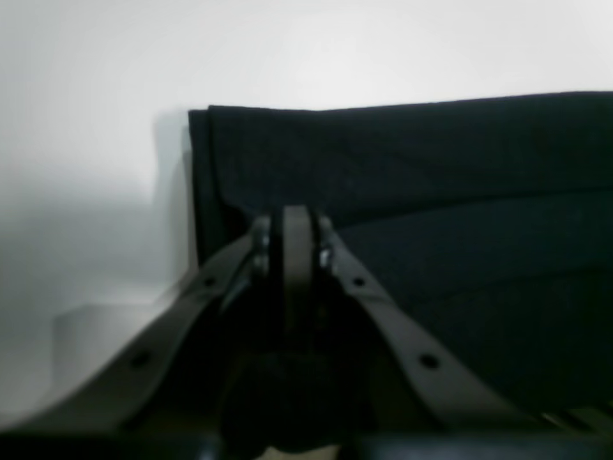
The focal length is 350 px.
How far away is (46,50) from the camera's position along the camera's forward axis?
166 mm

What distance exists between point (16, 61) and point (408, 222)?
0.21 metres

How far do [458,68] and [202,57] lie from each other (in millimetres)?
136

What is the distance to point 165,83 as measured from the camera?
0.17 metres

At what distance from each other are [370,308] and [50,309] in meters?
0.18

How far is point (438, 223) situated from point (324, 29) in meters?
0.12

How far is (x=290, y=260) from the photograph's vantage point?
10.1cm

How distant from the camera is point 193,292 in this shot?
0.268 ft

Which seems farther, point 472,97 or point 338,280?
point 472,97

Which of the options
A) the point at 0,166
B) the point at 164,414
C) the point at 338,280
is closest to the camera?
the point at 164,414

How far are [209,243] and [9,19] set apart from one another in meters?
0.15

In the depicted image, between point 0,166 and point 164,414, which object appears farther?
point 0,166

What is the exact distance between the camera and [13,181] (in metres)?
0.17

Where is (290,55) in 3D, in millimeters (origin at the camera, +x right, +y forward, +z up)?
(-8, 180, 90)

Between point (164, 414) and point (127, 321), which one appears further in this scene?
point (127, 321)

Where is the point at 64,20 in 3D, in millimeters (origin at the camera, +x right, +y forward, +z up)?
(-121, 166, 105)

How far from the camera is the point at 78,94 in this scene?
0.554ft

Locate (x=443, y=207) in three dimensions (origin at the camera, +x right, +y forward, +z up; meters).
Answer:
(0.072, 0.187, 0.012)

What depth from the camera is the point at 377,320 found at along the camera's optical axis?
0.07 m

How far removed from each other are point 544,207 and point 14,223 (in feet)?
0.93

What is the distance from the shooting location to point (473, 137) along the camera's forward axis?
0.619ft

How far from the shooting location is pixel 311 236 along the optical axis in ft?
0.35

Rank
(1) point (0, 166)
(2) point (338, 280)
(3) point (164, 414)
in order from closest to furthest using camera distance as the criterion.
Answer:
(3) point (164, 414), (2) point (338, 280), (1) point (0, 166)
